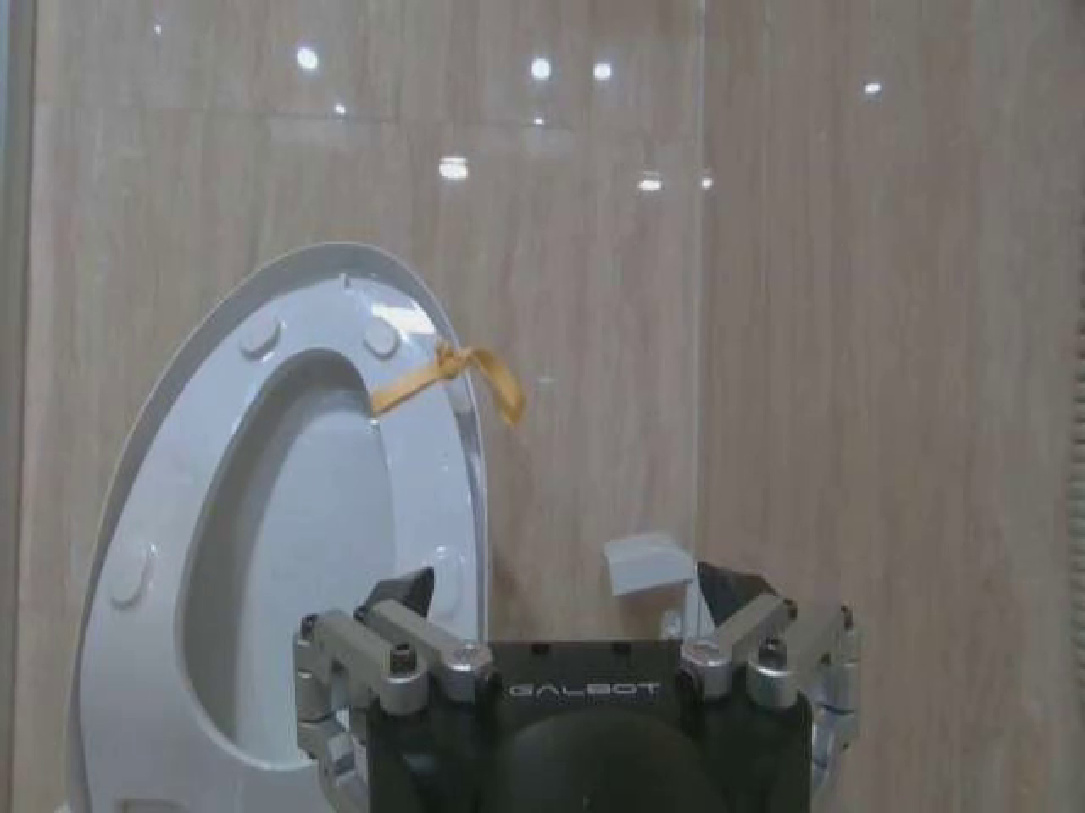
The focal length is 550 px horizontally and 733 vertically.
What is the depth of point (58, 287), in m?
0.834
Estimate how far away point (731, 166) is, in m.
0.716
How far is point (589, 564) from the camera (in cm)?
80.4
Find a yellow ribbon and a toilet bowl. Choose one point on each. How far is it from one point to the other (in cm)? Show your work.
Yellow ribbon: at (450, 363), depth ≈ 56.2 cm
Toilet bowl: at (261, 503), depth ≈ 58.3 cm
Offset across the image ≈ 23.3 cm
Depth offset = 58.3 - 56.2 = 2.1 cm
Straight-line distance = √(offset across the image² + depth offset²) = √(23.3² + 2.1²) = 23.4 cm
